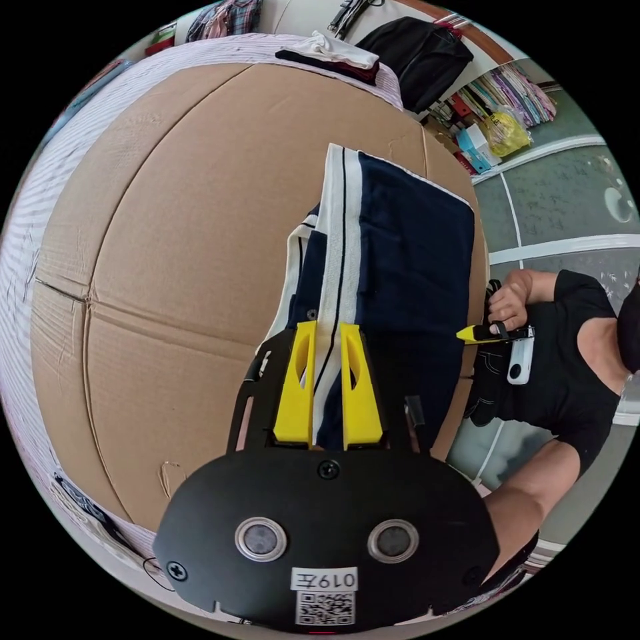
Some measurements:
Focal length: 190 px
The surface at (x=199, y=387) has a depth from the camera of 207 mm.
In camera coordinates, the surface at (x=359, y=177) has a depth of 244 mm.
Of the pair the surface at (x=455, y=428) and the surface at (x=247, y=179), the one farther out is the surface at (x=455, y=428).
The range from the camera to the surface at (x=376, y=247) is 253 mm.
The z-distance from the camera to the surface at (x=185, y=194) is 186 mm.
